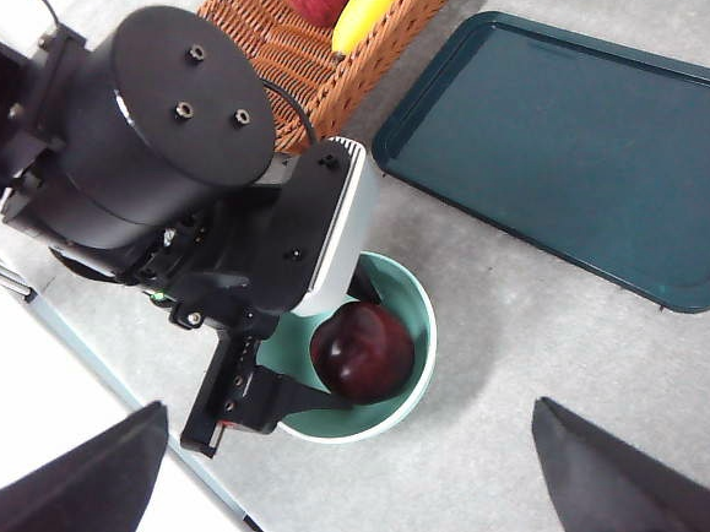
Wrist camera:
Query: Tell me where the plum is, measured from the fingertips: x, y, z in millimeters, camera axes x right, y down, z forward.
Result: [6, 10, 194]
